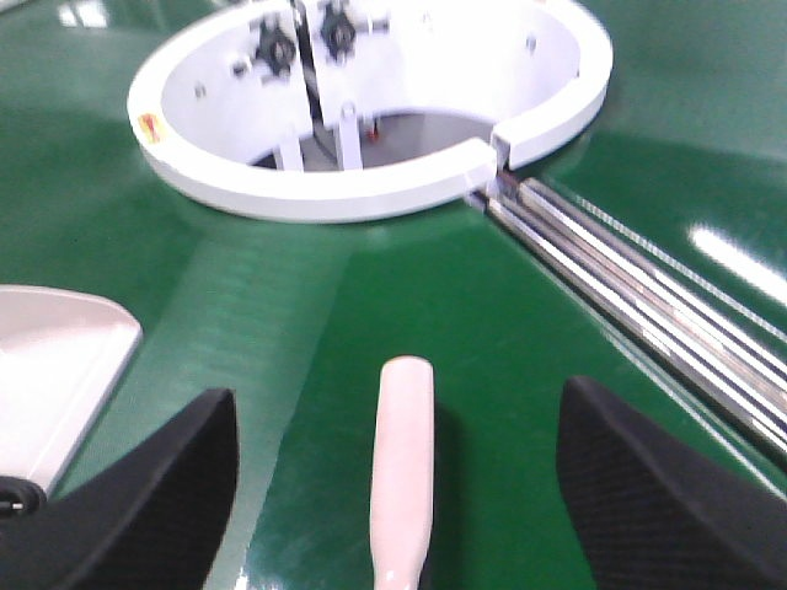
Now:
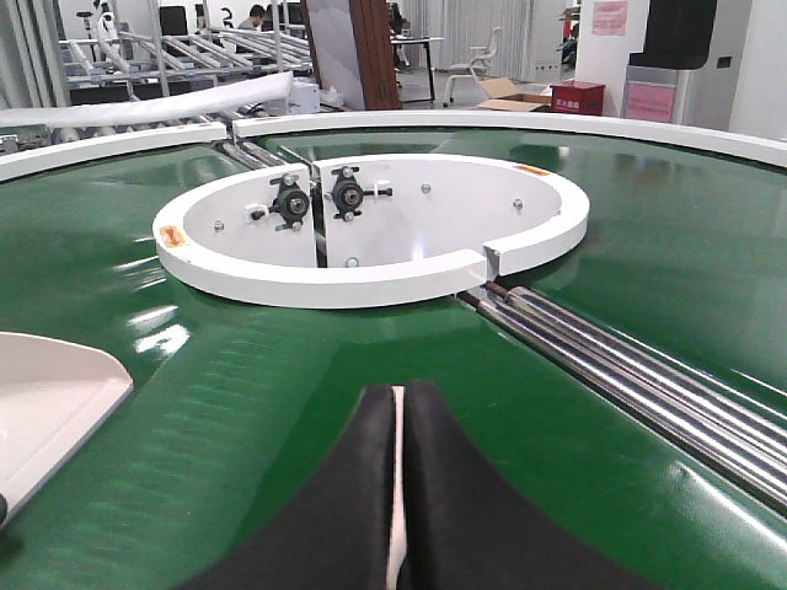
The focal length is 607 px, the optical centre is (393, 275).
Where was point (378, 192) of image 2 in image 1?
[372, 27]
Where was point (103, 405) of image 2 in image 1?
[116, 356]
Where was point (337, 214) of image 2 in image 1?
[328, 56]
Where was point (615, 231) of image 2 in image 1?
[639, 88]
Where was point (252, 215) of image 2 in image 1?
[235, 71]
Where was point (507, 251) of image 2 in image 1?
[518, 143]
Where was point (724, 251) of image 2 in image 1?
[757, 115]
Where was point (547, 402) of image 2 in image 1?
[557, 339]
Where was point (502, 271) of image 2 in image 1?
[512, 163]
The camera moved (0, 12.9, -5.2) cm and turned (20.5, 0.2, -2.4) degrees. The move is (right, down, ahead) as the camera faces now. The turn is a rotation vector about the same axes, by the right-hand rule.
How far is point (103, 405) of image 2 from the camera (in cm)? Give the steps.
Match in image 1: (116, 356)
Lens distortion: small
With the camera's turn undone = (116, 356) rotated by (-20.5, -0.2, 2.4) degrees = (72, 585)
Shift in y = 585 − 405 = 180 px
Pixels from centre = 585 − 275 = 310 px
Depth = (focal length × move down − pixels from centre × move ahead) ÷ shift = (607 × 12.9 − 310 × (-5.2)) ÷ 180 = (7830.3 − (-1612)) ÷ 180 = 9442.3 ÷ 180 = 52.5 cm
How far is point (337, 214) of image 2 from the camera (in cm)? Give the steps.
Match in image 1: (328, 56)
Lens distortion: small
With the camera's turn undone = (328, 56) rotated by (-20.5, -0.2, 2.4) degrees = (334, 280)
Shift in y = 280 − 214 = 66 px
Pixels from centre = 280 − 275 = 5 px
Depth = (focal length × move down − pixels from centre × move ahead) ÷ shift = (607 × 12.9 − 5 × (-5.2)) ÷ 66 = (7830.3 − (-26)) ÷ 66 = 7856.3 ÷ 66 = 119.0 cm
